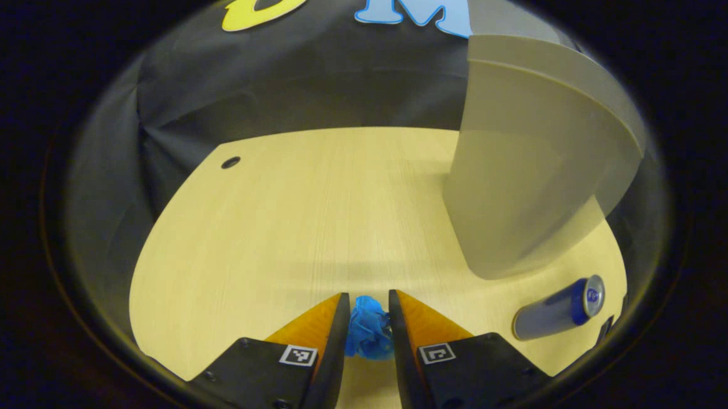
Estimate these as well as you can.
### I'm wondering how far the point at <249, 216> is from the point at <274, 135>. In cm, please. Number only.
32.9

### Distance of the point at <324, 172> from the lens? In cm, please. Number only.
34.7

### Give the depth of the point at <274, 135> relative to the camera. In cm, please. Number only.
49.2

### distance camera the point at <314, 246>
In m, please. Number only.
0.242

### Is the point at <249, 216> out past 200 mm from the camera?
yes

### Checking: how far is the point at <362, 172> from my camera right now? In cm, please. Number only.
34.2

